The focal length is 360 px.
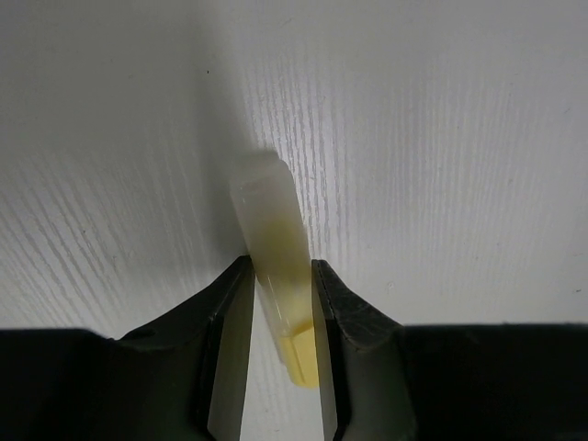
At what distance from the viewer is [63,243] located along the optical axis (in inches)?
4.88

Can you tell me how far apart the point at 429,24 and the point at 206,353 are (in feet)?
0.42

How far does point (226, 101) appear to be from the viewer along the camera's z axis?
0.385 feet

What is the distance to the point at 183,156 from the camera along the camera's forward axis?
122 millimetres

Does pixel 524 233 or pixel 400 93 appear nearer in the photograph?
pixel 400 93

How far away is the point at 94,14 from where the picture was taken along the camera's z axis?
0.10 metres

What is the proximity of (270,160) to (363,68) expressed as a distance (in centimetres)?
4.6

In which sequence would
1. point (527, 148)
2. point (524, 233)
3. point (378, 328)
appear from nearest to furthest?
point (378, 328) → point (527, 148) → point (524, 233)

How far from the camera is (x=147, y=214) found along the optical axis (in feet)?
0.42

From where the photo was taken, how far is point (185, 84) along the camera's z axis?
0.11 m

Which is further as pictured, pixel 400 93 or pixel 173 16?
pixel 400 93

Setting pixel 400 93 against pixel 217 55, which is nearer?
pixel 217 55

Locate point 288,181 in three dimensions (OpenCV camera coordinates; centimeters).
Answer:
(-0.3, -1.7, 13.6)

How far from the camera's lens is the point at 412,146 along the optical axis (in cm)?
14.6

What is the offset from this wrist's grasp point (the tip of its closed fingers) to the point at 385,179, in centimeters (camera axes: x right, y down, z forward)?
(4.3, -3.6, 0.1)

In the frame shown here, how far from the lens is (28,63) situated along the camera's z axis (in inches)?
3.84

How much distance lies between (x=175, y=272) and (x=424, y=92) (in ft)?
0.39

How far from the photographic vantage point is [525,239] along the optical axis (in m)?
0.20

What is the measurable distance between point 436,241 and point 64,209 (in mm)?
158

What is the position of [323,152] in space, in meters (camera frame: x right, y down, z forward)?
(0.010, -0.028, 0.136)

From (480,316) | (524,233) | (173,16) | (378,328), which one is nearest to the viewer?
(378,328)

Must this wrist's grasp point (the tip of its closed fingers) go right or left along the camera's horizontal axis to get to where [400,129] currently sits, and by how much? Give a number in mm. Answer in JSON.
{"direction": "right", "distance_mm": 47}

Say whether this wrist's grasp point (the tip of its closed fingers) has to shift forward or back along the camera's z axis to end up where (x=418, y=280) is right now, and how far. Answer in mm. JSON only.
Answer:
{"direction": "forward", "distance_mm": 37}

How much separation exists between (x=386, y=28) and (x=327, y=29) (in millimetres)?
21

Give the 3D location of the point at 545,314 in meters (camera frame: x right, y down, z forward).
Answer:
(0.169, 0.060, 0.241)

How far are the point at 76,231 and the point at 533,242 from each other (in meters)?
0.22

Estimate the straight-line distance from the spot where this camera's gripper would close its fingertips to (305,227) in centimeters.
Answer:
1.8
